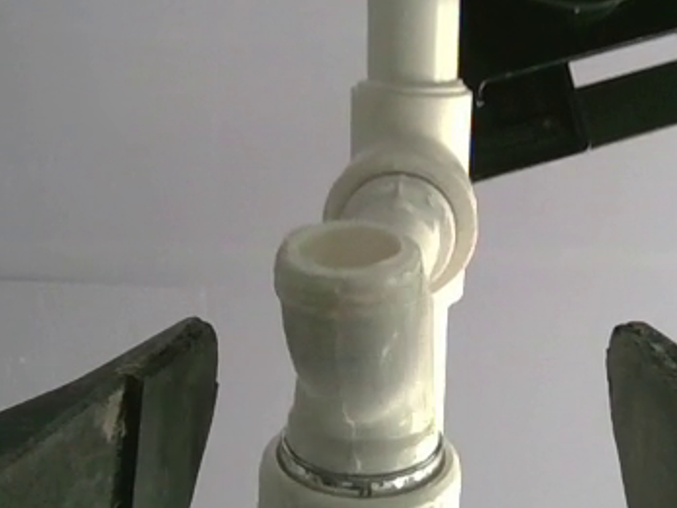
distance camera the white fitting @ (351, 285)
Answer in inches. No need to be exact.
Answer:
5 inches
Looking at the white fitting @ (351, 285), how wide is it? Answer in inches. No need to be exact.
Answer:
1 inch
